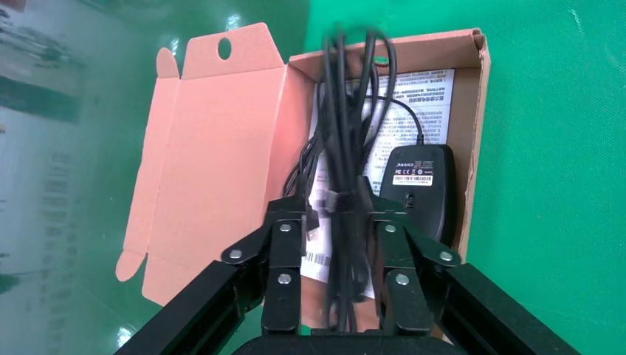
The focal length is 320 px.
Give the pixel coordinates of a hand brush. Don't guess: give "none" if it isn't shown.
none

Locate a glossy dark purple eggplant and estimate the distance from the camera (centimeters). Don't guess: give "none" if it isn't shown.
none

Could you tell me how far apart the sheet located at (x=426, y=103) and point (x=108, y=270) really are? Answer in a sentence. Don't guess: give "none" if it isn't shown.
distance from the sheet located at (x=426, y=103) to point (x=108, y=270) is roughly 53.4 centimetres

